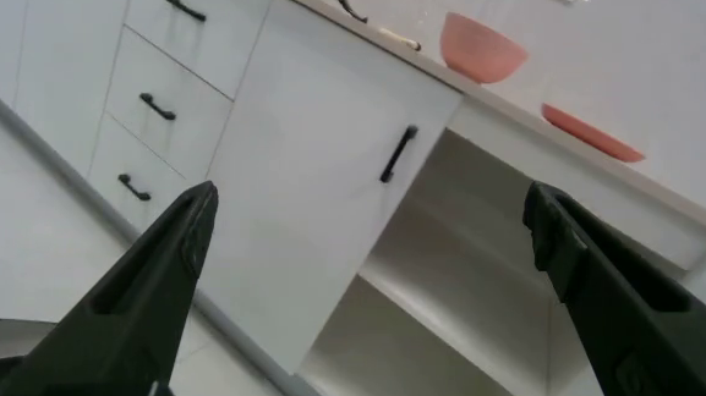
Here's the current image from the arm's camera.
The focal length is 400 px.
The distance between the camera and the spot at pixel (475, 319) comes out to 72.7 centimetres.
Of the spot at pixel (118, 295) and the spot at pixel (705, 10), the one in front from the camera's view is the spot at pixel (118, 295).
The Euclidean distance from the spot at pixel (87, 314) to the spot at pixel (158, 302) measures 1.4 centimetres.
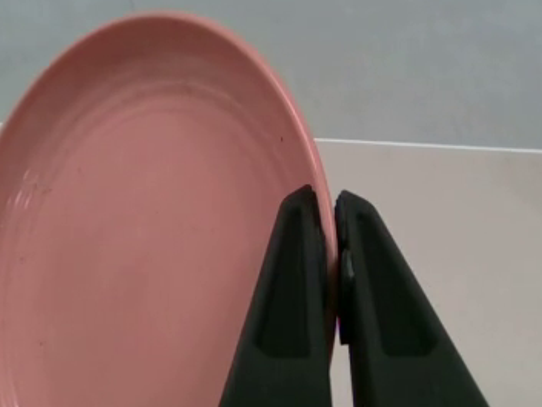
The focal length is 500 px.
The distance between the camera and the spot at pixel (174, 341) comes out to 15.6 centimetres.
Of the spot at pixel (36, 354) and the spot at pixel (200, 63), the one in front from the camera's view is the spot at pixel (200, 63).
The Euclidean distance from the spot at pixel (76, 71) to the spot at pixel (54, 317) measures 8.6 centimetres.
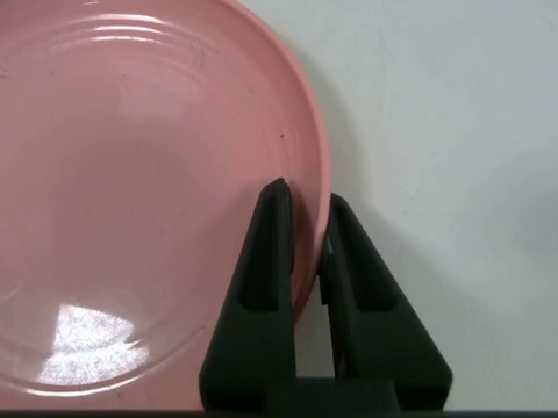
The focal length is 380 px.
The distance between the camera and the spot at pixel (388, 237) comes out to 13.3 centimetres.
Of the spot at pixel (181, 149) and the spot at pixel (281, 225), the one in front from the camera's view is the spot at pixel (281, 225).
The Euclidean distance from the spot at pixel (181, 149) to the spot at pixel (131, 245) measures 4.0 centimetres.
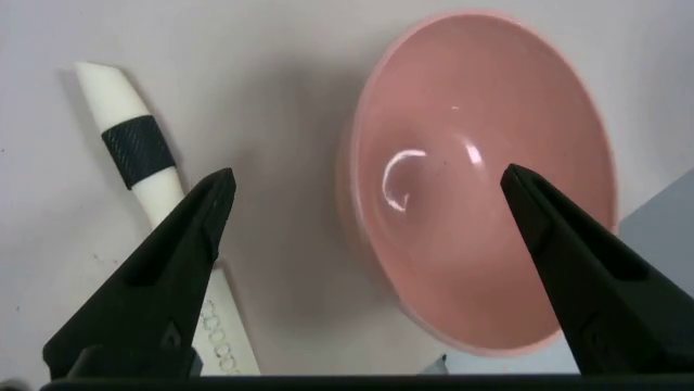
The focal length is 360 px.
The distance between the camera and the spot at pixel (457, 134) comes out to 21.5 centimetres.
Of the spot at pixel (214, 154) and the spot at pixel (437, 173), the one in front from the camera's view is the spot at pixel (214, 154).
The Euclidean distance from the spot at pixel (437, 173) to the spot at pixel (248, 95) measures 12.3 centimetres.
